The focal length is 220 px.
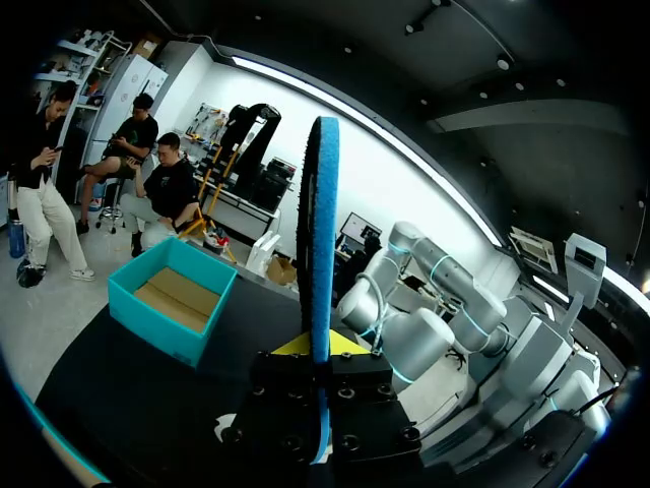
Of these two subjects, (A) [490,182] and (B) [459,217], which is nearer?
(A) [490,182]

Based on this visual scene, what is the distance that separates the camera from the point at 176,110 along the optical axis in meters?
2.250

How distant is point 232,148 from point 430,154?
2.720 meters

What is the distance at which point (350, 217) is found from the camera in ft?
10.584

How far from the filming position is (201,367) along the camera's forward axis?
0.442 metres

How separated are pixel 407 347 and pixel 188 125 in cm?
379.6

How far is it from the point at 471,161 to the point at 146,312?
409.3 centimetres

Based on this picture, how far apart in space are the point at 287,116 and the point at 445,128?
2.248 metres

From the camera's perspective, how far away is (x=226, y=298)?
2.314 feet

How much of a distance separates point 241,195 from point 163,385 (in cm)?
252.7

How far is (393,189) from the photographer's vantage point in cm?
325.0

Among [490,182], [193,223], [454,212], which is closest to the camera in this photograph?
[193,223]

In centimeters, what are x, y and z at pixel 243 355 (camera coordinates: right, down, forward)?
(-24.7, 32.7, 57.2)

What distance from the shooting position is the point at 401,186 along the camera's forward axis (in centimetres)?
325.2

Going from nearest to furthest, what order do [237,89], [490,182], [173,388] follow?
[173,388], [237,89], [490,182]

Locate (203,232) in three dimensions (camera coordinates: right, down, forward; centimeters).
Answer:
(-127.9, -18.1, 203.7)

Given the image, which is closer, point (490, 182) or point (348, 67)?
point (348, 67)

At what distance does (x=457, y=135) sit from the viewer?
2600 mm

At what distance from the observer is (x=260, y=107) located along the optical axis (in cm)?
176.3

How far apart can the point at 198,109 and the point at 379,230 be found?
11.678 feet

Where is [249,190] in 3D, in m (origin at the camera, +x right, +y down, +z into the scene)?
(-0.945, -0.747, 2.558)

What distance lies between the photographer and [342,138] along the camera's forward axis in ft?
9.579
